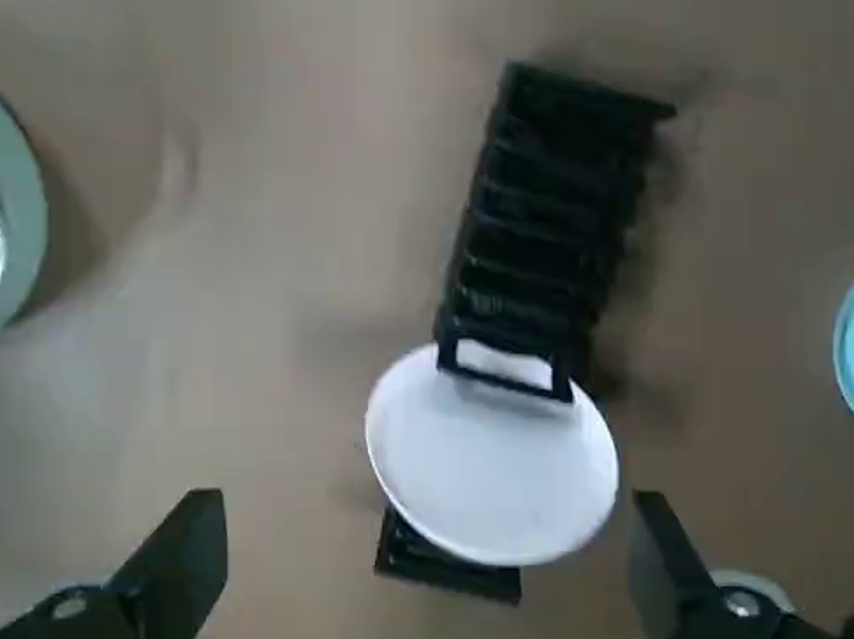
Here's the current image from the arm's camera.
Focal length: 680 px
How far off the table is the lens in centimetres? It's 54.5 cm up.
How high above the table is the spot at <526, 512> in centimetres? It's 12.7 cm up.
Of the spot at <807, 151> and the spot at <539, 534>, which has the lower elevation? It's the spot at <807, 151>.
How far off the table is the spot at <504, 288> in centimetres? It's 3.8 cm up.
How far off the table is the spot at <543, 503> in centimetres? Its height is 11.8 cm.
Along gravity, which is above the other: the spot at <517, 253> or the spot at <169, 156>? It's the spot at <517, 253>.
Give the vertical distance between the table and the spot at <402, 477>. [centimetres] It's 12.7 cm up.
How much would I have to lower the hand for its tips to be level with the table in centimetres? I'd estimate 40.3 cm.
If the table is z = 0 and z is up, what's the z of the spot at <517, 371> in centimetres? It's 4.1 cm up.
